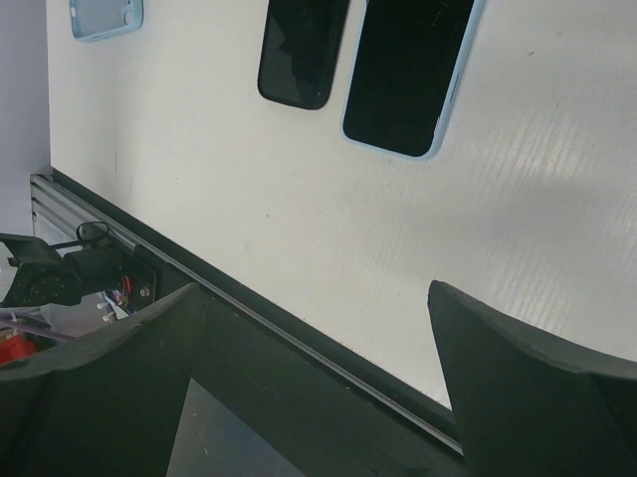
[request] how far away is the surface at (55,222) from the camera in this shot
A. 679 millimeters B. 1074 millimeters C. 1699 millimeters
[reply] A
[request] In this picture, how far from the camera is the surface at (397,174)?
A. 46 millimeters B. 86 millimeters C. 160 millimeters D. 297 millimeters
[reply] D
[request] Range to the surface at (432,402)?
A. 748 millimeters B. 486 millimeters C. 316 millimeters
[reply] C
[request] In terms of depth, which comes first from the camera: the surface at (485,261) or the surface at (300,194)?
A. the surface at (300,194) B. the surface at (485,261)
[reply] B
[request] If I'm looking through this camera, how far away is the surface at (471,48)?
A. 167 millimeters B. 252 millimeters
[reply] B
